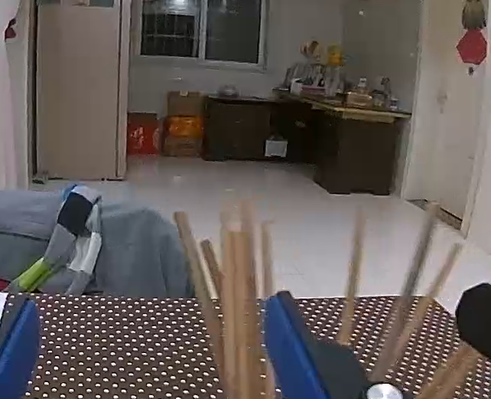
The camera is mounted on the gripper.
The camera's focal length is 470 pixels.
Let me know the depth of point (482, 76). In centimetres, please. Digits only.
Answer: 301.2
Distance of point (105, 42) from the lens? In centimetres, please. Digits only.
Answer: 381.2
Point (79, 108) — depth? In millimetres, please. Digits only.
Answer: 3907
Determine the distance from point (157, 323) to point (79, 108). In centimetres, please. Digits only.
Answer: 375.5
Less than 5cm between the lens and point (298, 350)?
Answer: No
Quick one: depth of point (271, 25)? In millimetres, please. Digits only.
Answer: 4816
